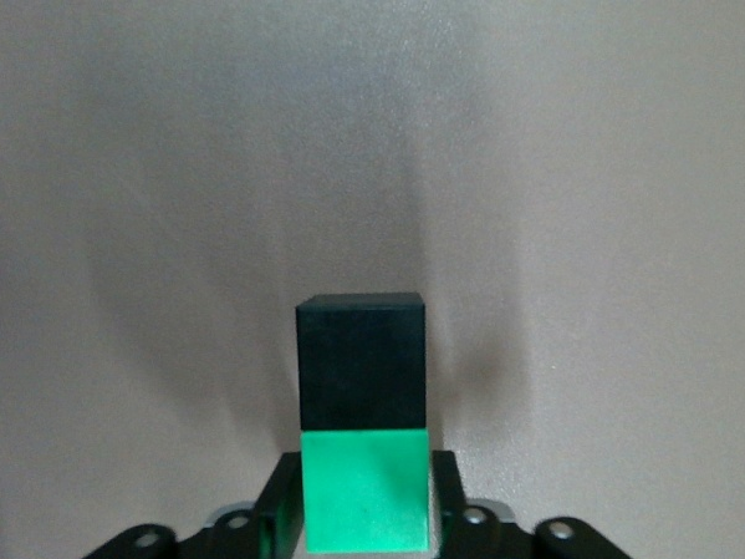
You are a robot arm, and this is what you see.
in my own camera frame should I move up or down so I'm pointing straight at the black cube @ (362, 360)
up
whats the distance to the green cube @ (367, 487) from the gripper fingers
34 millimetres
